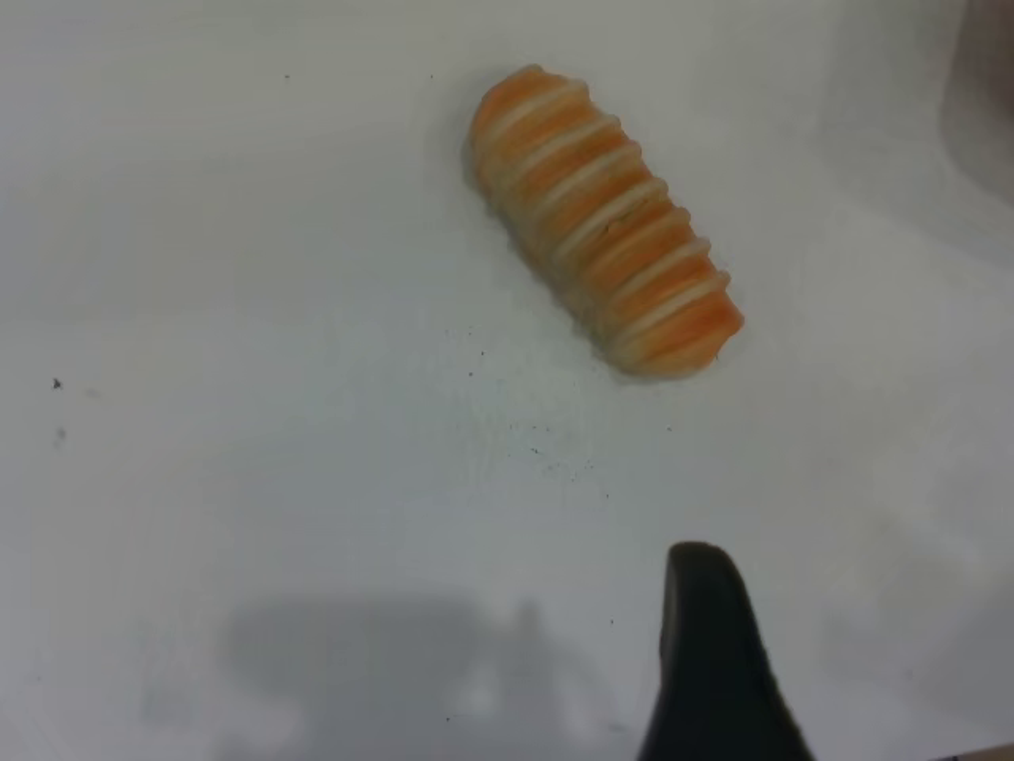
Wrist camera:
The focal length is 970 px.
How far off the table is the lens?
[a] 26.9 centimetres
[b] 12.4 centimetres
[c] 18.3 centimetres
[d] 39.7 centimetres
d
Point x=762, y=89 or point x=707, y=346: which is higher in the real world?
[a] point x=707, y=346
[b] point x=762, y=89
a
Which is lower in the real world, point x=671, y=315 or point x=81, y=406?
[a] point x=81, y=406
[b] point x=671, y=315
a
